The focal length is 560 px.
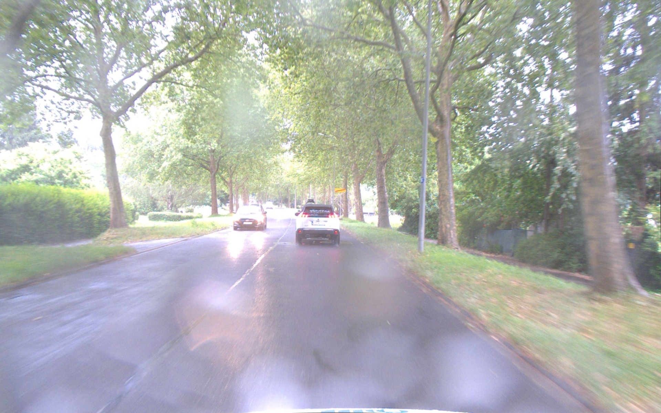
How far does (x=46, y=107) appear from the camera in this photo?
28.4 meters

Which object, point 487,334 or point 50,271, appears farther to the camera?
point 50,271

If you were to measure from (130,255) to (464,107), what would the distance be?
14.0m

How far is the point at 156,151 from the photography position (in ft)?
162

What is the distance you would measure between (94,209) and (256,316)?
29.1 metres

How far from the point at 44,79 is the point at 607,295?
24.6 m

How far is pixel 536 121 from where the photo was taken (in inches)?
723

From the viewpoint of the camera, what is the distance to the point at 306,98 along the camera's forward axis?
31939 millimetres

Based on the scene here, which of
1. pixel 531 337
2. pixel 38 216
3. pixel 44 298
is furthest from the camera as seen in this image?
pixel 38 216

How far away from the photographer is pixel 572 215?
2481cm

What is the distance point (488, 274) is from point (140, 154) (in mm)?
43490

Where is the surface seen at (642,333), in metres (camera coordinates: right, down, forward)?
(3.48, 1.41, 6.30)

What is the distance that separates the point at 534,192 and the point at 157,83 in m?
19.0

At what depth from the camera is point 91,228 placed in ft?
110

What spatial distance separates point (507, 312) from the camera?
24.4 feet

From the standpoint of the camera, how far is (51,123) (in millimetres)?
28756

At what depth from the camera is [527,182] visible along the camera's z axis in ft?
83.7

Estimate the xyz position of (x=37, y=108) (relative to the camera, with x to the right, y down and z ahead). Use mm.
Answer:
(-15019, -4517, 27976)

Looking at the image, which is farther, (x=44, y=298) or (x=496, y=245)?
(x=496, y=245)

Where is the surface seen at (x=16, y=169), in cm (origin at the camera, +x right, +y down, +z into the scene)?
(-2476, -251, 4301)

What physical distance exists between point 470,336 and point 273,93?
30350 millimetres

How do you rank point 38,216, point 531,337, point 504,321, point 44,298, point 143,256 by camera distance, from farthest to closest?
1. point 38,216
2. point 143,256
3. point 44,298
4. point 504,321
5. point 531,337

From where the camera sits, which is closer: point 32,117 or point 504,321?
point 504,321
